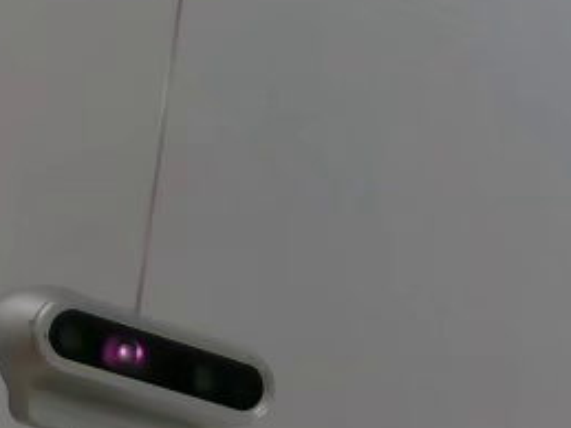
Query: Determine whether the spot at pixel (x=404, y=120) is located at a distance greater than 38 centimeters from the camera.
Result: yep
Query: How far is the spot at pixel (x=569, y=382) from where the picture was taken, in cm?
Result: 81.8 centimeters
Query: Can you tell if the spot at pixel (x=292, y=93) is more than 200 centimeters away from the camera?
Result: nope
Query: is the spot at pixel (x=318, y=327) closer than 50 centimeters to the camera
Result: nope
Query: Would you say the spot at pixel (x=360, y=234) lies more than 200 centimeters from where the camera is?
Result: nope
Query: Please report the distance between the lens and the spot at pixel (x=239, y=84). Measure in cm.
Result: 78.3 centimeters
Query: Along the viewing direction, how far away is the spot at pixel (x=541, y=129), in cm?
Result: 81.9 centimeters
